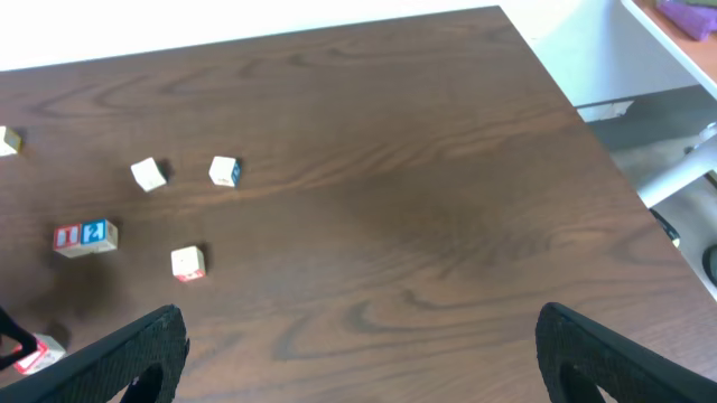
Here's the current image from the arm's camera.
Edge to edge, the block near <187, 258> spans 3 centimeters.
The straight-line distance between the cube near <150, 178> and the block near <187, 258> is 14 centimeters.
